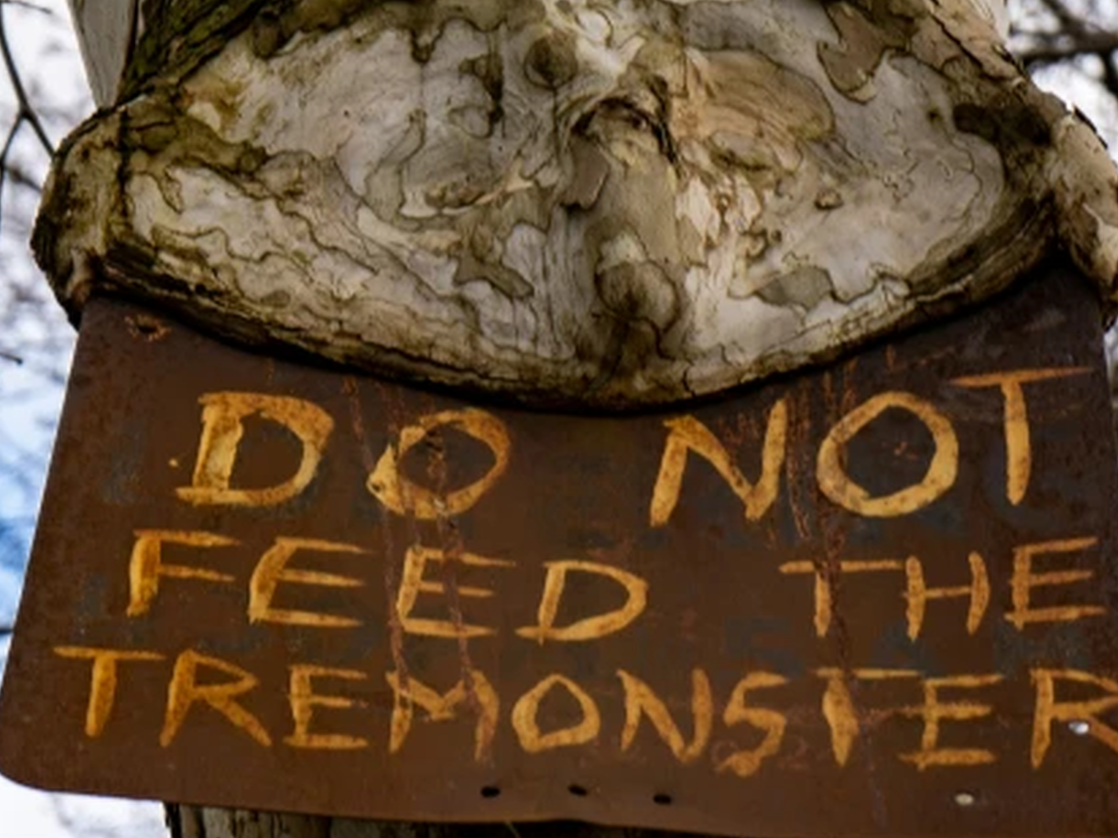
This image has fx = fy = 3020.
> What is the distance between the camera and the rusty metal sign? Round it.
1.2 m
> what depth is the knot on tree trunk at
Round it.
1.2 m
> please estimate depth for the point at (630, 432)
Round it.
1.2 m
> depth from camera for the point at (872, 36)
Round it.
1.3 m
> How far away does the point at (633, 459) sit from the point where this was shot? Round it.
1.2 m
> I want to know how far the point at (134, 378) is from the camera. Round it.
1.2 m
